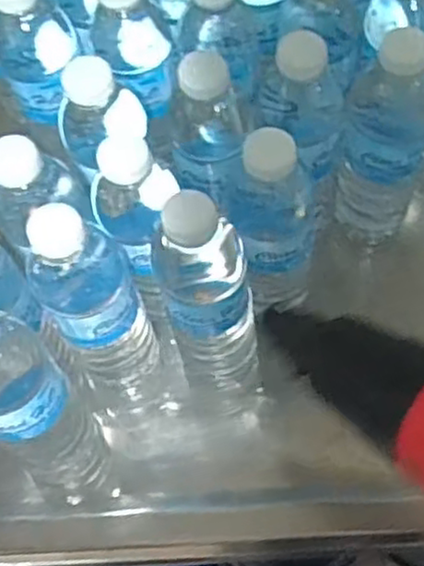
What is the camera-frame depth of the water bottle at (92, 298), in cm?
49.0
